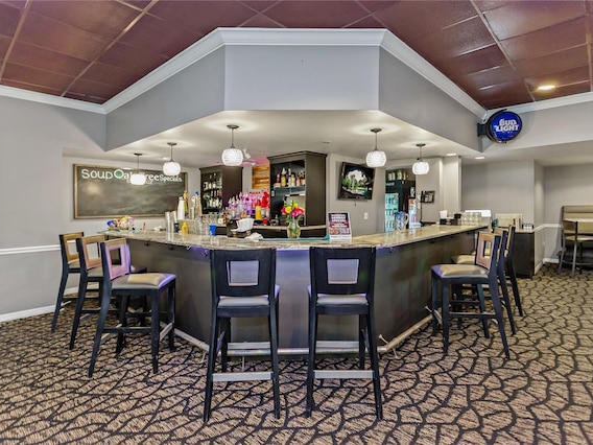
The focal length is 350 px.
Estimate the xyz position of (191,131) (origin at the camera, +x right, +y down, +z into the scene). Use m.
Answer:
(-1.23, -1.07, 4.07)

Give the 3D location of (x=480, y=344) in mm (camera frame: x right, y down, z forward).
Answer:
(1800, 1188, 3355)

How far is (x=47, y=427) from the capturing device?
2.15 meters

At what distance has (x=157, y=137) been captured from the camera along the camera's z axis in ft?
14.5

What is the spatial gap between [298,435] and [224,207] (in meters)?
6.02

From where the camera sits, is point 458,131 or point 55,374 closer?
point 55,374

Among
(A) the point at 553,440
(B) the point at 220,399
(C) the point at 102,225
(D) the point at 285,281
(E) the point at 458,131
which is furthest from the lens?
(C) the point at 102,225

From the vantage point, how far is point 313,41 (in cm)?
311

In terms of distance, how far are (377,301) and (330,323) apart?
0.47 meters

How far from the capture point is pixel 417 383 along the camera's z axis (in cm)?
261

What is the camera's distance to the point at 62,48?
338 centimetres

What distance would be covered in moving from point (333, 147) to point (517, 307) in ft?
10.9

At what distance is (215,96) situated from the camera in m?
3.26

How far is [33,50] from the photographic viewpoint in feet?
11.3

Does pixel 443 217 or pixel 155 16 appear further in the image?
pixel 443 217

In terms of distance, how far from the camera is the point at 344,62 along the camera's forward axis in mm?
3142

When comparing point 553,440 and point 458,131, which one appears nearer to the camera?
point 553,440

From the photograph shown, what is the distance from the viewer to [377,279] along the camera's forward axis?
311 centimetres

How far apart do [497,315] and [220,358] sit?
2.48 meters

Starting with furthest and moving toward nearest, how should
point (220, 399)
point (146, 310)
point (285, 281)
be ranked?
point (146, 310) > point (285, 281) > point (220, 399)

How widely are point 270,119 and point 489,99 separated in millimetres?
3448

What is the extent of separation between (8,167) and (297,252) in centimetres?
399

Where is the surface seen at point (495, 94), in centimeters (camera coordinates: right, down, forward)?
(276, -178, 477)
